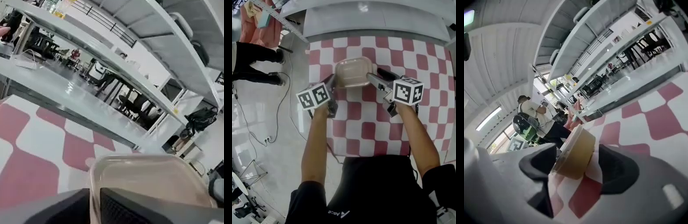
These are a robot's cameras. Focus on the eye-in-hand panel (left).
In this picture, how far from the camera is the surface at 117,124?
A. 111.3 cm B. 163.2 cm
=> A. 111.3 cm
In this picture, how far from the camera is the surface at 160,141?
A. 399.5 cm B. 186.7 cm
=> B. 186.7 cm
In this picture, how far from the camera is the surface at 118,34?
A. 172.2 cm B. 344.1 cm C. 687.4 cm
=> C. 687.4 cm
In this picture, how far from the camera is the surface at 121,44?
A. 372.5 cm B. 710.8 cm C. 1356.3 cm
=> B. 710.8 cm
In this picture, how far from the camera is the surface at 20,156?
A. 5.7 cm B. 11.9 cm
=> B. 11.9 cm
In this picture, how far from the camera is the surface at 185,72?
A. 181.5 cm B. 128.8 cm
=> B. 128.8 cm
